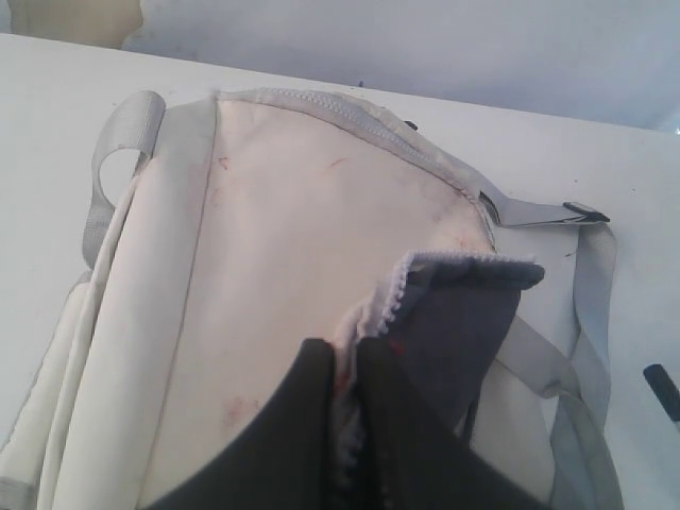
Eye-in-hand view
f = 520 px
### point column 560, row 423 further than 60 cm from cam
Nope

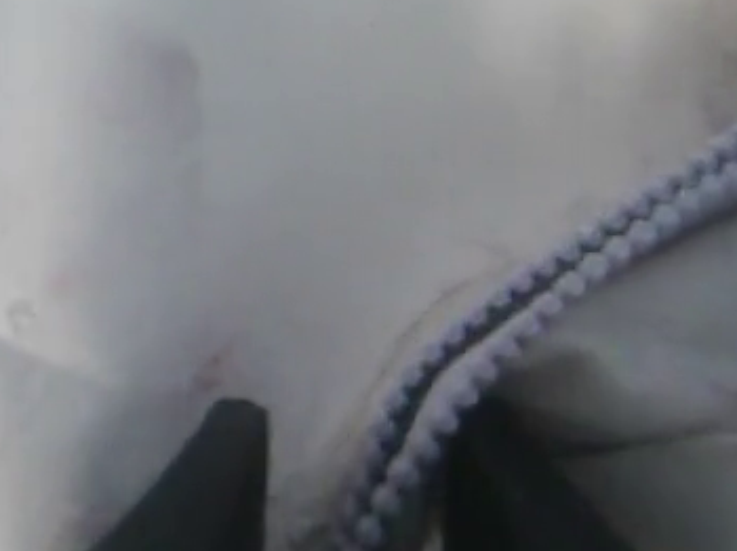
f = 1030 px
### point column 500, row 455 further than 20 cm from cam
Nope

